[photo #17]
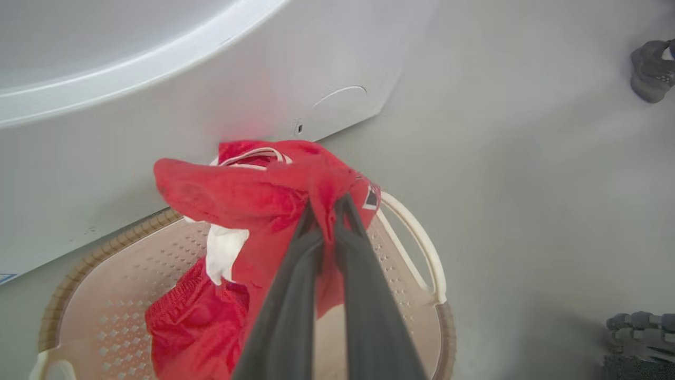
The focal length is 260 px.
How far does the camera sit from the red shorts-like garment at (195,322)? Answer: 26.8 cm
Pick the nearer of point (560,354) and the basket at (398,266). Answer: The basket at (398,266)
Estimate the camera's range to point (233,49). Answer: 19.2 cm
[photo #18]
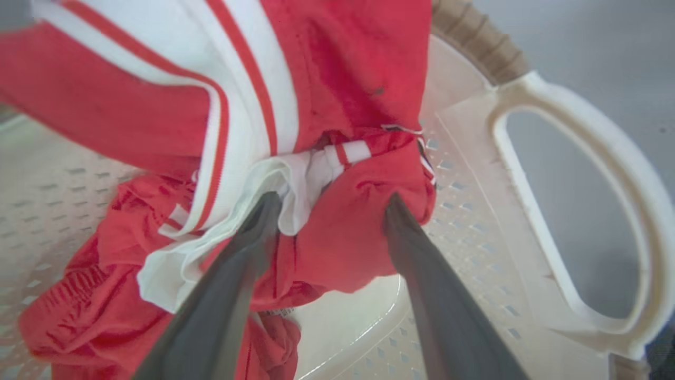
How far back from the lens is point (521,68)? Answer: 9.6 cm
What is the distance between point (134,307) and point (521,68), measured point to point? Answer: 21.2 cm
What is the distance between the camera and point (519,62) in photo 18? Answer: 9.5 cm
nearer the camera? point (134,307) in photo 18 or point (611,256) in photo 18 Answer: Point (134,307) in photo 18
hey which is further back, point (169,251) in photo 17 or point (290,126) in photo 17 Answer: Point (290,126) in photo 17
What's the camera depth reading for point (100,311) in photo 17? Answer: 22.2 cm
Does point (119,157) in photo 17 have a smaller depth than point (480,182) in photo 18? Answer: Nope
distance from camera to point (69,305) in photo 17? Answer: 19.8 cm
